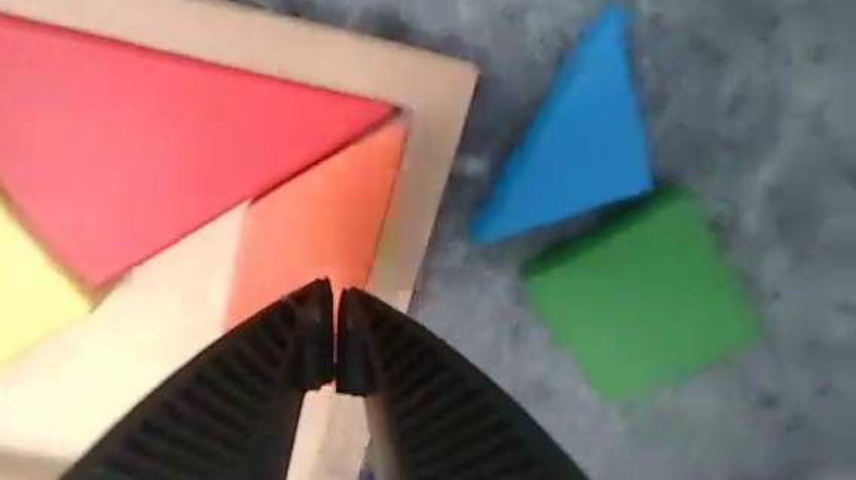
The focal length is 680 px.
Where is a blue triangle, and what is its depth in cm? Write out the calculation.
Position in the image: (577, 143)
Edge pixels: (536, 117), (653, 185)
Size in pixels = √((653 − 536)² + (185 − 117)²) = 135 px
Physical size ≈ 2.4 cm
Distance from the camera = focal length × physical size / size in pixels = 680 × 2.4 / 135 = 12.1 cm
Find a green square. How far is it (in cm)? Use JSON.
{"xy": [641, 292], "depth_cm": 13.4}
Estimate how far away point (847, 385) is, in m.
0.14
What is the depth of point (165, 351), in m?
0.14
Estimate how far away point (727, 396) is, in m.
0.15
